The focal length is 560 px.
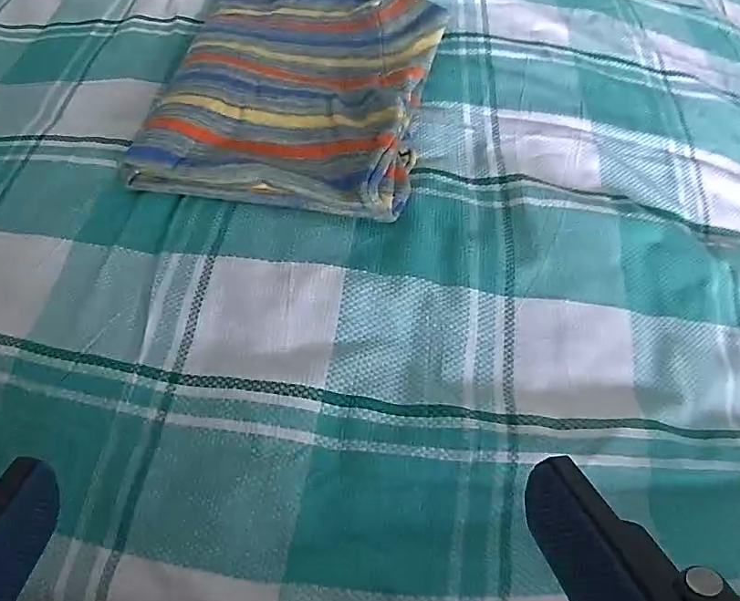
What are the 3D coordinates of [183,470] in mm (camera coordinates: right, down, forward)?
(-85, 79, 242)

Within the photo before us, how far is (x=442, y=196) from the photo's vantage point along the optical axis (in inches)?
13.80

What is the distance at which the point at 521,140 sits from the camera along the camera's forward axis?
0.39m

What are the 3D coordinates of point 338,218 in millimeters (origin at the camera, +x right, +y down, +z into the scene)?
(-18, -48, 330)

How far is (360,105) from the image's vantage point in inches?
14.98

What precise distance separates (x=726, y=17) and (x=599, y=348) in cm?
55.1

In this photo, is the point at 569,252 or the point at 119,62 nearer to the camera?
the point at 569,252

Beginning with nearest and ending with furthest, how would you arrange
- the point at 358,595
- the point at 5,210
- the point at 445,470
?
the point at 358,595
the point at 445,470
the point at 5,210

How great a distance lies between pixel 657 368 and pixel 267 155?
276 millimetres

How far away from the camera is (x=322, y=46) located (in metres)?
0.42

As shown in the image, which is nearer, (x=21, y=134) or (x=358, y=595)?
(x=358, y=595)

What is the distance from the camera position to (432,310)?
0.30m

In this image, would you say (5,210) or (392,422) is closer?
(392,422)

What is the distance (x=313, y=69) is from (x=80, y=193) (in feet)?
0.65

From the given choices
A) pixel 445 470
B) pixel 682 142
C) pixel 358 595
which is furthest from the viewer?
pixel 682 142

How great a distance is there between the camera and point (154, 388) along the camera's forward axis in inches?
10.37

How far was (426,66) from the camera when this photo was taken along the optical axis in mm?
395

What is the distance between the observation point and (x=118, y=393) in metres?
0.26

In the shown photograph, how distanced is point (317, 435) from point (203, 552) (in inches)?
2.98

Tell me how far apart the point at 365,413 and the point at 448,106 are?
0.811ft

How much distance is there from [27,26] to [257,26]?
0.813 ft

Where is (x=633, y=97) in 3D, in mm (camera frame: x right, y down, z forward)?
(230, -170, 422)

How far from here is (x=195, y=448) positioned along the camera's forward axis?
0.25 m
